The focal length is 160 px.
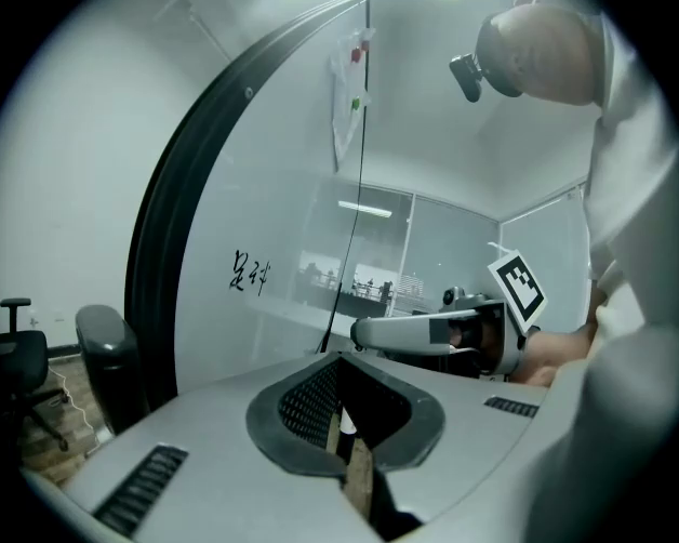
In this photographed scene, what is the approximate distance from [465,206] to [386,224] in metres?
1.083

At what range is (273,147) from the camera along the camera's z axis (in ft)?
0.298

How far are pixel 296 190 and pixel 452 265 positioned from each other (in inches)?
82.57

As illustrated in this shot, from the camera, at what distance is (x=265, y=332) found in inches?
6.01

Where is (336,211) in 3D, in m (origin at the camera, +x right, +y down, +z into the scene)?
(-0.006, -0.145, 0.380)

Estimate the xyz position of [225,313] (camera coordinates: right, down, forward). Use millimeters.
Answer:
(-72, 26, 88)

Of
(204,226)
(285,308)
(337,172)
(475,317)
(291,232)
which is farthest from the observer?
(337,172)

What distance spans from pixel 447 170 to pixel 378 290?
183.0 cm

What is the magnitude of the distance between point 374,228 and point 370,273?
523mm

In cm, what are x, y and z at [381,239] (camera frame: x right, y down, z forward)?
(48.2, -37.0, 184.3)

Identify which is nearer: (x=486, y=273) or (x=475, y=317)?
(x=475, y=317)

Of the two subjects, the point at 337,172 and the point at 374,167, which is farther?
the point at 374,167

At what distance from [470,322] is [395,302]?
1783 mm

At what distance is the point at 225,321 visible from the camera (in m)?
0.090

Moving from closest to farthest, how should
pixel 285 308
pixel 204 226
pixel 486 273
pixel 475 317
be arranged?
1. pixel 204 226
2. pixel 475 317
3. pixel 285 308
4. pixel 486 273

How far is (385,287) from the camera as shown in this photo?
1815mm

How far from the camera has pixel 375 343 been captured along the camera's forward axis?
0.420 ft

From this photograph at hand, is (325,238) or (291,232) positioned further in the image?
(325,238)

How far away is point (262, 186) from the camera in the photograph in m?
0.095

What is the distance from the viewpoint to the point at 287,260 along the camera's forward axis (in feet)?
0.558

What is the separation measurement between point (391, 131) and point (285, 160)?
2.688m

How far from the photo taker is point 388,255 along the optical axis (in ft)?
5.990

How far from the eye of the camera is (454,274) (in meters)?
1.717
